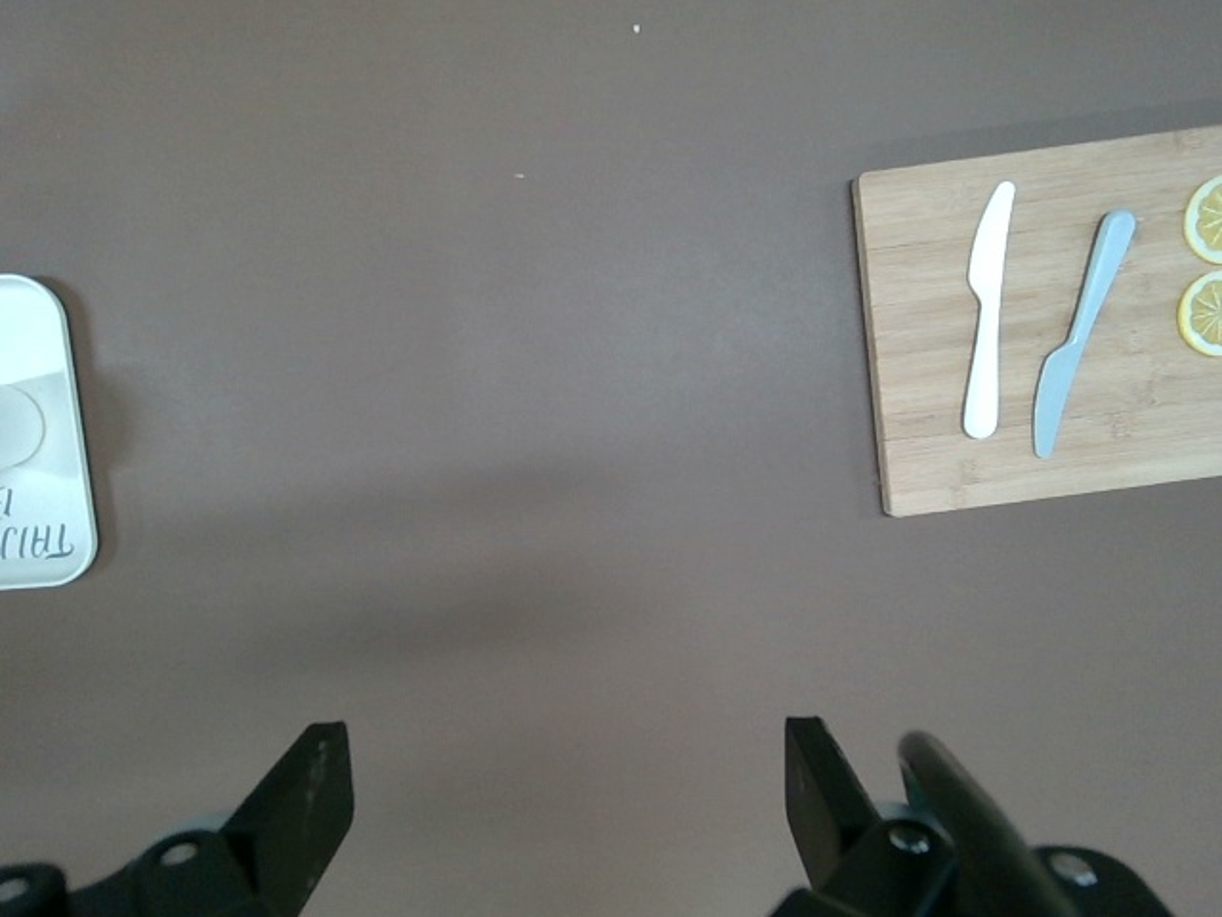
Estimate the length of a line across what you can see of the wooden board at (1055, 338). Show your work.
Real size ≈ 23.7 cm
Opposite edges: (1032, 151), (1075, 492)
Size in pixels = √((1075 - 1032)² + (492 - 151)²) = 344 px
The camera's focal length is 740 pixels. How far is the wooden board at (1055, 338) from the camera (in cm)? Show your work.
Distance = focal length · real size / size in pixels = 740 · 23.7 / 344 = 51.0 cm
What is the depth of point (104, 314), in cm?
51.8
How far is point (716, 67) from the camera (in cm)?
50.4
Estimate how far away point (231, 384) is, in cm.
52.3
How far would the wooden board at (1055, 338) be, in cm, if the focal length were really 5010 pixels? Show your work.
Distance = focal length · real size / size in pixels = 5010 · 23.7 / 344 = 345.2 cm
